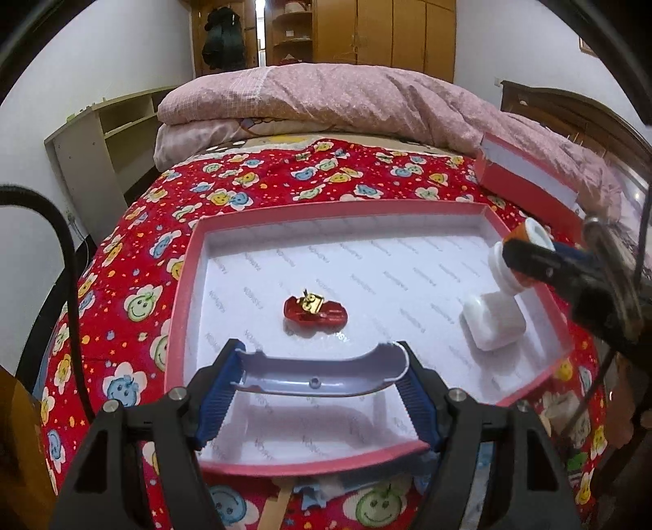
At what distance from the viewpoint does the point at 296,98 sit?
1.647ft

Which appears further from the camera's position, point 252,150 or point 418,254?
point 252,150

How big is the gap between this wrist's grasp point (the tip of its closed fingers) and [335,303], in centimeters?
4.1

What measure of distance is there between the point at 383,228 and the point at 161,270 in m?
0.201

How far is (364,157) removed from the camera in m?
0.382

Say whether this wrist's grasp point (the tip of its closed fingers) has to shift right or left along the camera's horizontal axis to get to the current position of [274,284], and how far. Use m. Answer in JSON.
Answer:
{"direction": "left", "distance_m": 0.030}

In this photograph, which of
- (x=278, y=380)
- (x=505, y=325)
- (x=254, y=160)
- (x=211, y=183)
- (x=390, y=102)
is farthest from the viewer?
(x=390, y=102)

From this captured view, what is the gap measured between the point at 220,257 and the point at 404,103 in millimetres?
639

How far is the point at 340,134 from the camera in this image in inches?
21.80

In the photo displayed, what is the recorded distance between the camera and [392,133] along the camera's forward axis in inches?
22.19

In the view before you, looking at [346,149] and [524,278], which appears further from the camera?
[346,149]

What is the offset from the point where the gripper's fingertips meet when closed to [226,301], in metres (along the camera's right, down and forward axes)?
(-0.063, -0.018, 0.041)

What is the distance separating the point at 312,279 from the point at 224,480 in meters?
0.151

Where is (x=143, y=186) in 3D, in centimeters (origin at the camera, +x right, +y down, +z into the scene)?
(-130.4, -70.1, 146.8)

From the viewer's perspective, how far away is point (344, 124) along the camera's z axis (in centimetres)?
54.8

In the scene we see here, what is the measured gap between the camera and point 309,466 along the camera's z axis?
0.087 m

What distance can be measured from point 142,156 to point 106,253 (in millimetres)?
1730

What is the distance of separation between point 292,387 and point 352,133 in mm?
641

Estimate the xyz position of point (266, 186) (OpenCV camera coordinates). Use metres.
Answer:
(-0.063, -0.118, 0.300)

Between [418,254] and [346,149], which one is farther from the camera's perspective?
[346,149]

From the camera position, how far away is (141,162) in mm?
1357

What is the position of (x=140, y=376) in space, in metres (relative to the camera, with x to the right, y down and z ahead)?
(-0.120, 0.067, 0.131)

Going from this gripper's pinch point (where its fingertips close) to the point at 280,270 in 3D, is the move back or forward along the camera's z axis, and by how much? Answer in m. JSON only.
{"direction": "forward", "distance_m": 0.060}

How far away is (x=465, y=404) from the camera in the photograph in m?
0.065

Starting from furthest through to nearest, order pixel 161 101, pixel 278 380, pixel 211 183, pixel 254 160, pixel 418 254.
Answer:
pixel 161 101 > pixel 254 160 > pixel 211 183 > pixel 418 254 > pixel 278 380

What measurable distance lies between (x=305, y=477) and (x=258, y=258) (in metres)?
0.159

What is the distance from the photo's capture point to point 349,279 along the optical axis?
0.611ft
